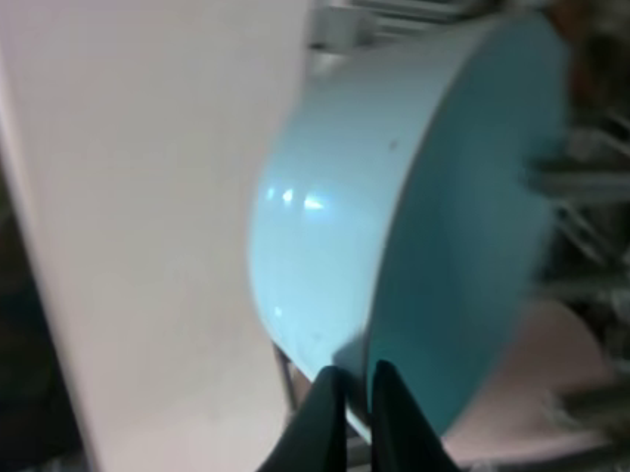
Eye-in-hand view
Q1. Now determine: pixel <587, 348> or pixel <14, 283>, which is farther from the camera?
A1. pixel <14, 283>

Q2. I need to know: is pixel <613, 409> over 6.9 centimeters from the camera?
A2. Yep.

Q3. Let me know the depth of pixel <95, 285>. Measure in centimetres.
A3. 65.8

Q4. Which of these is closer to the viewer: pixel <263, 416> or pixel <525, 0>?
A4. pixel <525, 0>

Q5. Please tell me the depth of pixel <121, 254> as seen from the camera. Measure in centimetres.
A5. 63.5

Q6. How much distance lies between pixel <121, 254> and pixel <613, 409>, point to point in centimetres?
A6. 58.8

